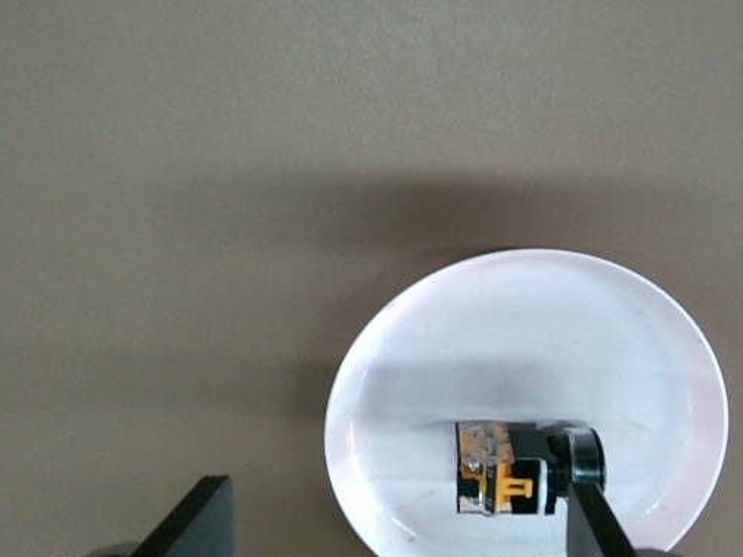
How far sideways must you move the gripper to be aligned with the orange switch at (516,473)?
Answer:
Should be 1.7 in right.
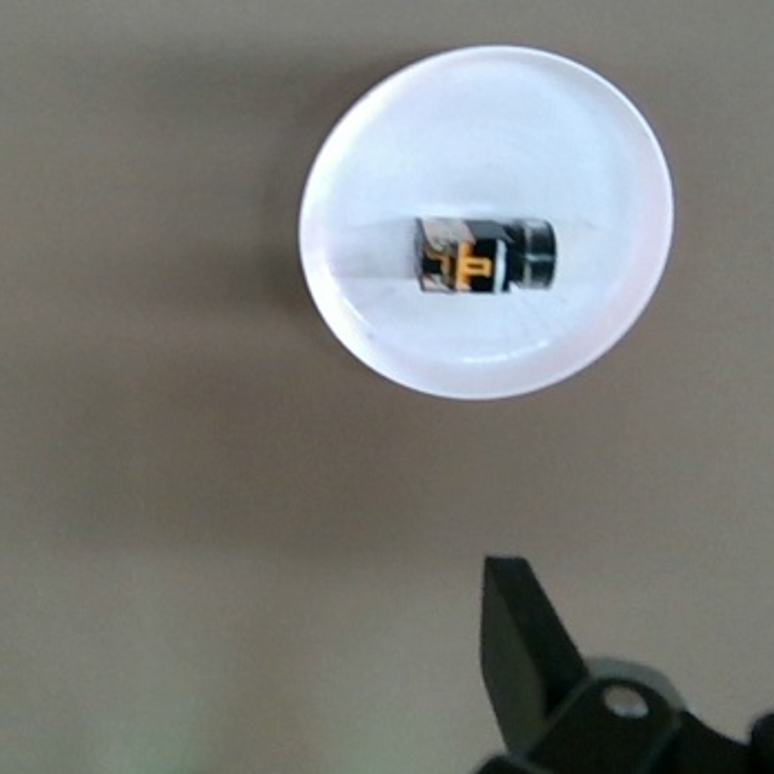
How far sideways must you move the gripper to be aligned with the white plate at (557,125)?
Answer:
Should be 5.6 in right.
